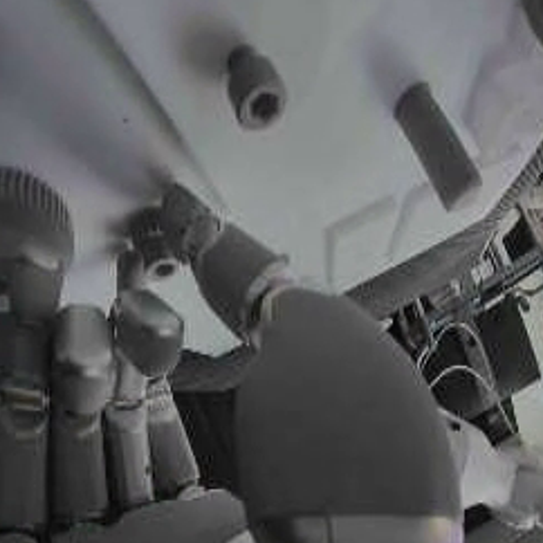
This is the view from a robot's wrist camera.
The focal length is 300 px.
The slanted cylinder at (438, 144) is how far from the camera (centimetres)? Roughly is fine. 9 centimetres.
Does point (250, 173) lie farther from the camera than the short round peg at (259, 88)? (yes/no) Yes.
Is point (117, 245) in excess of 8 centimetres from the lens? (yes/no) Yes.
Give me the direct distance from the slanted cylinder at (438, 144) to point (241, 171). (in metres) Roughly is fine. 0.07 metres.
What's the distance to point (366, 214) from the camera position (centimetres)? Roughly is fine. 20 centimetres.
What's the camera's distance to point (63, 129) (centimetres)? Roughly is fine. 7 centimetres.
